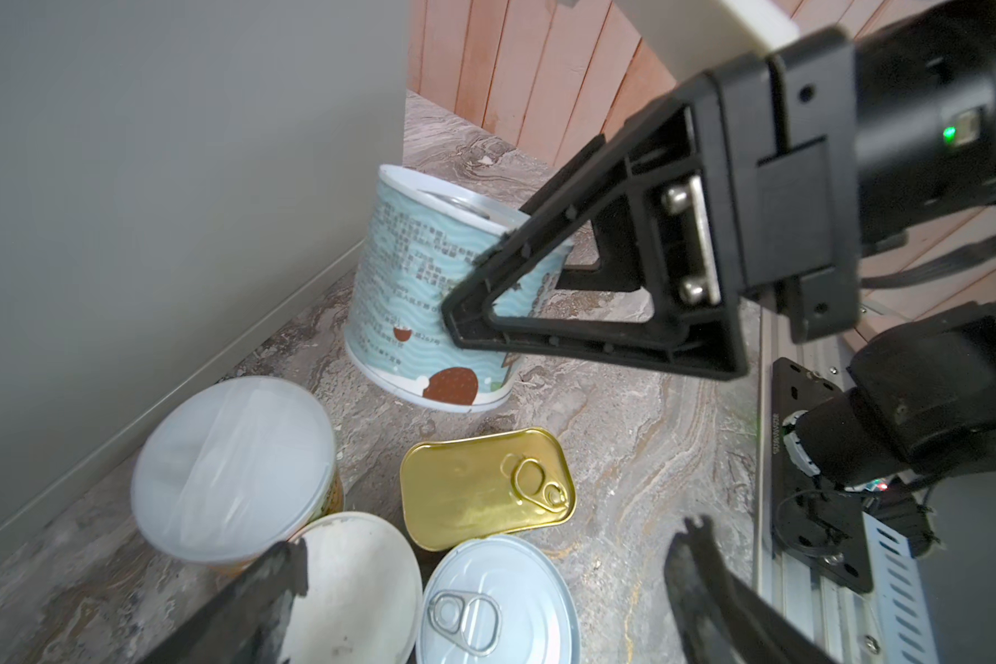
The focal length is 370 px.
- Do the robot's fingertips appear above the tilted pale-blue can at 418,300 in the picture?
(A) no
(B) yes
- (A)
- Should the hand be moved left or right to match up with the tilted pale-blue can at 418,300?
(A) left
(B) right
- (A)
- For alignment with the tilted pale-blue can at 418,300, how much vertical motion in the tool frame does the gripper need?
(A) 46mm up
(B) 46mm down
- (A)
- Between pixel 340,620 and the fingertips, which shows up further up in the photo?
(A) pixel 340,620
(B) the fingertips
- (B)
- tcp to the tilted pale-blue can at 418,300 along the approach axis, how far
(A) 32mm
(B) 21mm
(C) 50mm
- (C)
